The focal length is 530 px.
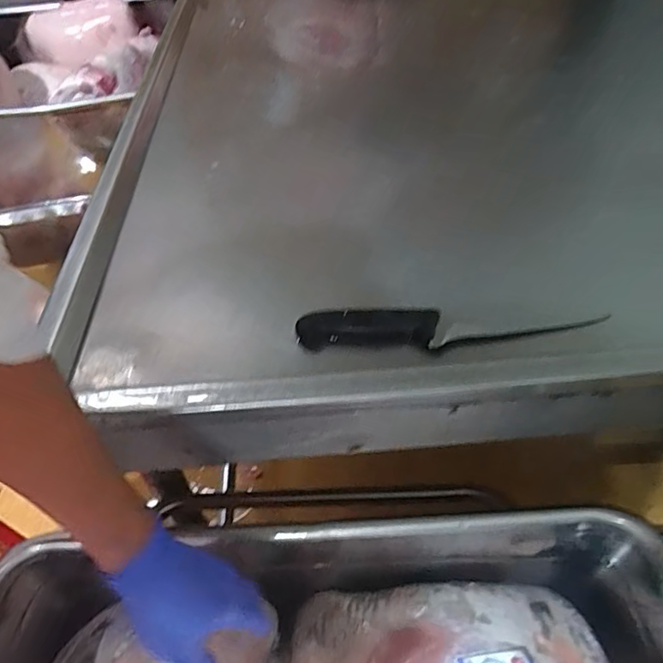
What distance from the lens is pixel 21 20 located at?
5.238 feet

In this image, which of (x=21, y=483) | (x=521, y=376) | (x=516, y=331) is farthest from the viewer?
(x=516, y=331)

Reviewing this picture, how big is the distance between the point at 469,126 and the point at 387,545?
2.757 feet

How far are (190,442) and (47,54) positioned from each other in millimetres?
1634

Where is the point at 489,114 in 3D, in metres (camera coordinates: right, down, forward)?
(0.299, -0.411, 0.998)

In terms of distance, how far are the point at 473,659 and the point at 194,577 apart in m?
0.291

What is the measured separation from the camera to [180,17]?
1.206m

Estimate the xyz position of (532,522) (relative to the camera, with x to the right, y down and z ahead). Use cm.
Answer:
(19.6, 18.6, 51.4)

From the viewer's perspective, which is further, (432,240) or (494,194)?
(432,240)

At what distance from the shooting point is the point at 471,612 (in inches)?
21.78

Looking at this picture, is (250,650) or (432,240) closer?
(250,650)

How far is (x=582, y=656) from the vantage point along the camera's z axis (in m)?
0.531

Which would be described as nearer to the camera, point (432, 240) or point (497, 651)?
point (497, 651)

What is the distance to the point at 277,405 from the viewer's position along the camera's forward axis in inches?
17.33

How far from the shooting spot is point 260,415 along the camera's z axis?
45.0 centimetres

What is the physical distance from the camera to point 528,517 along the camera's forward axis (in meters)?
0.514

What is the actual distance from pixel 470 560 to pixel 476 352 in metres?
0.254

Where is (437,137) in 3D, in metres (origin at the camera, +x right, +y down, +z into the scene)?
(0.234, -0.428, 1.164)

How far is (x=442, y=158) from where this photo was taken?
118.4 cm

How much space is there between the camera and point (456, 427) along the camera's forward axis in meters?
0.481

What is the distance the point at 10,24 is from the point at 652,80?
176.3cm

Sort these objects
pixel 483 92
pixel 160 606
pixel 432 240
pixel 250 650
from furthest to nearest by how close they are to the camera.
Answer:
pixel 432 240 → pixel 483 92 → pixel 250 650 → pixel 160 606

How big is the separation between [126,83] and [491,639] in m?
1.406
